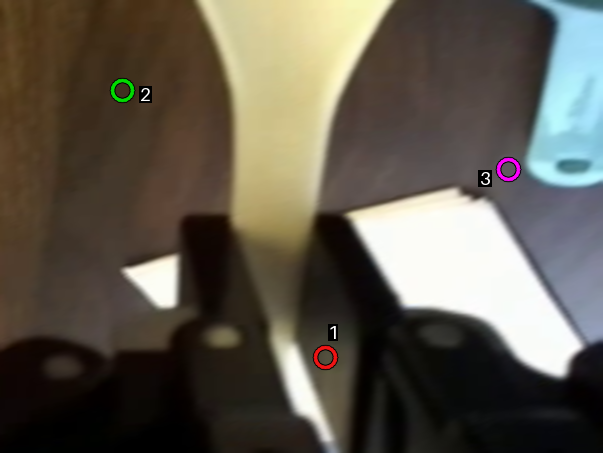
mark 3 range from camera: 0.33 m
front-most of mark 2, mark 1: mark 1
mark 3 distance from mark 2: 0.11 m
